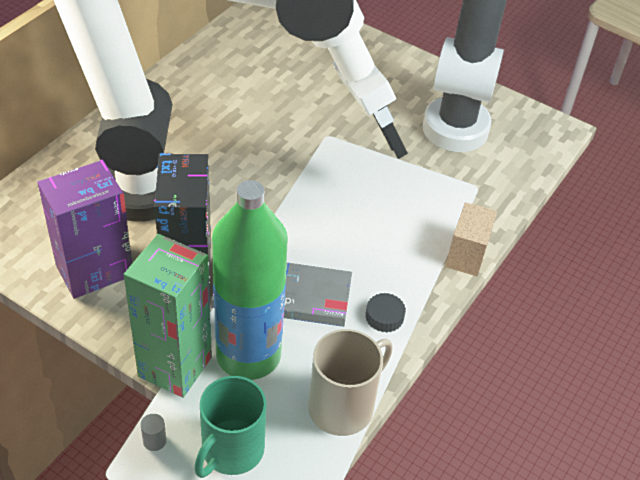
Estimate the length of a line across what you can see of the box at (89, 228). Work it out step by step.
True size ≈ 10.4 cm
Edges: (50, 237), (126, 220)
Apparent size = √((126 - 50)² + (237 - 220)²) = 78 px
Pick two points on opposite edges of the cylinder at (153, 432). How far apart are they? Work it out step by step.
True size ≈ 4.7 cm
Edges: (151, 413), (155, 450)
Apparent size = √((155 - 151)² + (450 - 413)²) = 37 px
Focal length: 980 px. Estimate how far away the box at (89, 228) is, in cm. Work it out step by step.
Depth = focal length × true size / apparent size = 980 × 10.4 / 78 = 130.7 cm
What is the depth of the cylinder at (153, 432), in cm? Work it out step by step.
Depth = focal length × true size / apparent size = 980 × 4.7 / 37 = 124.5 cm
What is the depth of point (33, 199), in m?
1.469
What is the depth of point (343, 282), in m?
1.372
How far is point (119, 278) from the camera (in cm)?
137.0
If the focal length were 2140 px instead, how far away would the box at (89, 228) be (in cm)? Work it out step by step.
Depth = focal length × true size / apparent size = 2140 × 10.4 / 78 = 285.3 cm
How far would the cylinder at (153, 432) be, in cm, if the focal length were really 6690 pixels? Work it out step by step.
Depth = focal length × true size / apparent size = 6690 × 4.7 / 37 = 849.8 cm
